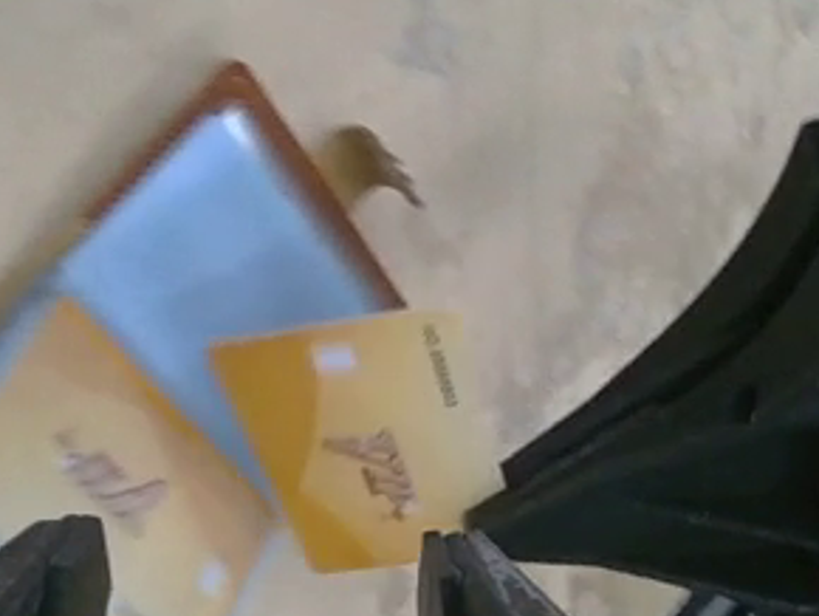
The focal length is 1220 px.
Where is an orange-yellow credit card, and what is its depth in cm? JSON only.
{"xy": [351, 397], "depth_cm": 26.3}
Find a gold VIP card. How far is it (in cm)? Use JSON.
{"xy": [83, 442], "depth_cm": 27.5}
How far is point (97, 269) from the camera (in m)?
0.284
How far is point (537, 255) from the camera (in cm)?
41.9
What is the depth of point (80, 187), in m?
0.296
